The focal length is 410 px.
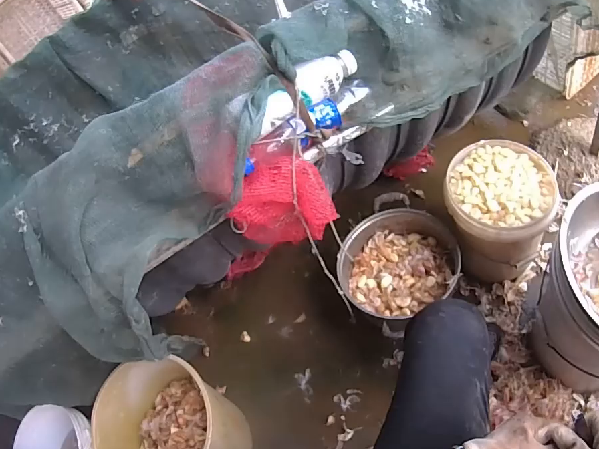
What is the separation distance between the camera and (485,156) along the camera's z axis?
880 mm

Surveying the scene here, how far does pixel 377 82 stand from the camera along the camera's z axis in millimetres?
659

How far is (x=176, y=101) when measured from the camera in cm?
51.5

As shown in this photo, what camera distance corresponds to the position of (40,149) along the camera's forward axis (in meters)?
1.359

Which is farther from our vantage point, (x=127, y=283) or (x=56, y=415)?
(x=56, y=415)

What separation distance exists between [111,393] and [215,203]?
21.76 inches

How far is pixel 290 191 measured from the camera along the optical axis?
1.885 feet

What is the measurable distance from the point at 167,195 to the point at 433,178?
860 mm

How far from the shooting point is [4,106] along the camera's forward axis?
3.952 ft

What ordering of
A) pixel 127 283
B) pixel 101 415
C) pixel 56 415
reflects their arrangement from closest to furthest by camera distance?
pixel 127 283 < pixel 101 415 < pixel 56 415

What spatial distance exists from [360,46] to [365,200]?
0.611 metres

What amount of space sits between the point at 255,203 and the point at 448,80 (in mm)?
390

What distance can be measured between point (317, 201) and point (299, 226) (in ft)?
0.181

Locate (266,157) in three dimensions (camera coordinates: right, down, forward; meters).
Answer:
(-0.048, -0.099, 0.598)

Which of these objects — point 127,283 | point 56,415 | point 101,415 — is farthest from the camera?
point 56,415

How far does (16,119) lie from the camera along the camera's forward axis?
1257 millimetres

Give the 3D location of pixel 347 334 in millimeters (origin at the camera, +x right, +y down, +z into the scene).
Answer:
(122, 274, 998)

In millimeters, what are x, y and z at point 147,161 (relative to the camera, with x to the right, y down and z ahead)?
(-207, -90, 533)

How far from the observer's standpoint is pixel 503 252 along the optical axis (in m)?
0.817

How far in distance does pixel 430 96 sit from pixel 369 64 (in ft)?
0.365

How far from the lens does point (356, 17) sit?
554 mm

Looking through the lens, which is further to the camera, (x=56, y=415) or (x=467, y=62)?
(x=56, y=415)
